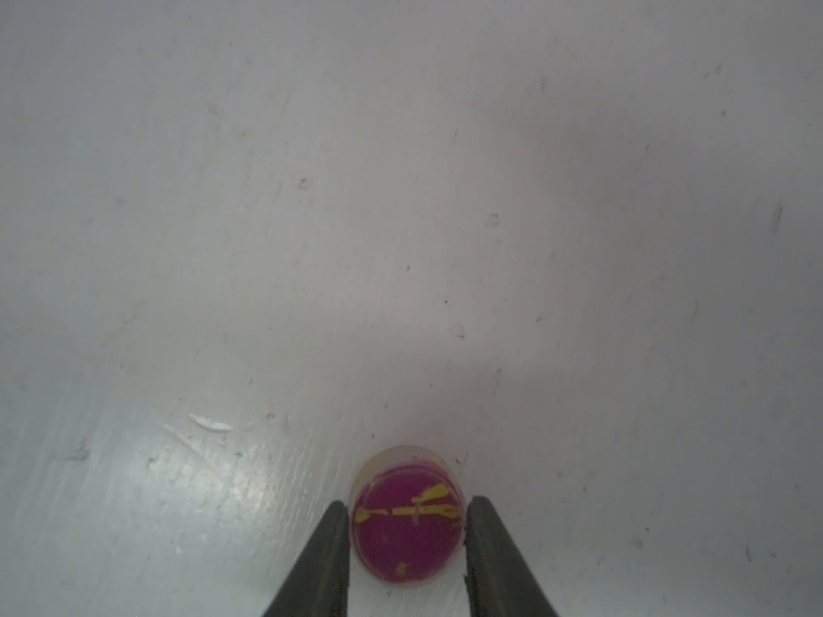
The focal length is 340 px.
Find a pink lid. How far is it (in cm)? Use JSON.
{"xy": [407, 528], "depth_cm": 8.3}
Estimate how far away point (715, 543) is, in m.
0.121
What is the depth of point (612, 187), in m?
0.114
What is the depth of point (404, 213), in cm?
10.5
